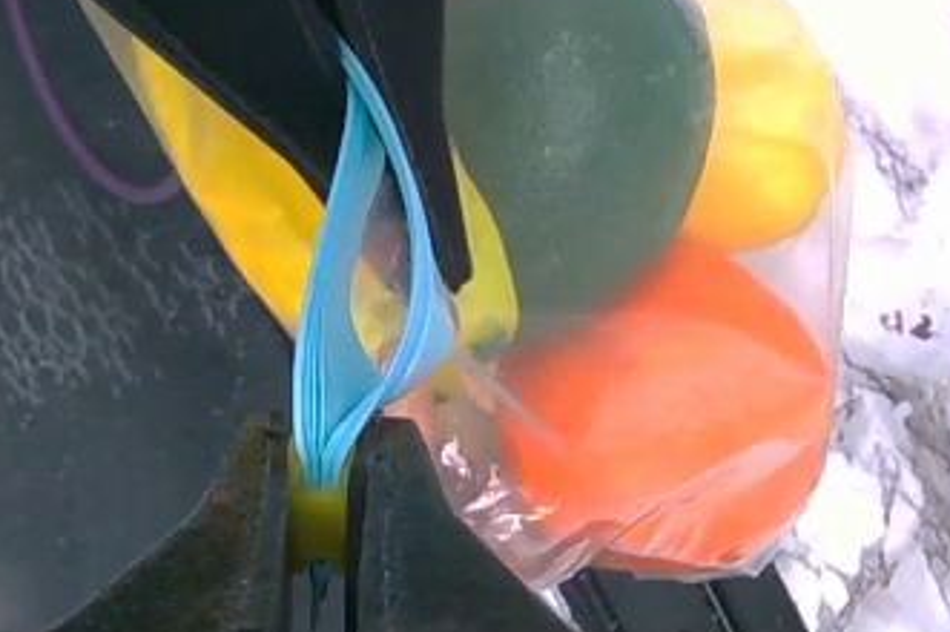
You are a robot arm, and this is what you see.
**Starting at the middle of the photo, does the path to the food at (667, 426) head towards or away from the left border?
[A] away from
[B] towards**
A

**Which border of the frame, left or right, lies nearest the food at (667, 426)?
[A] right
[B] left**
A

**In the camera image, if the gripper moves a little to the left, is it moving away from or toward the dark green fruit at (578, 81)?
[A] away from
[B] toward**
A

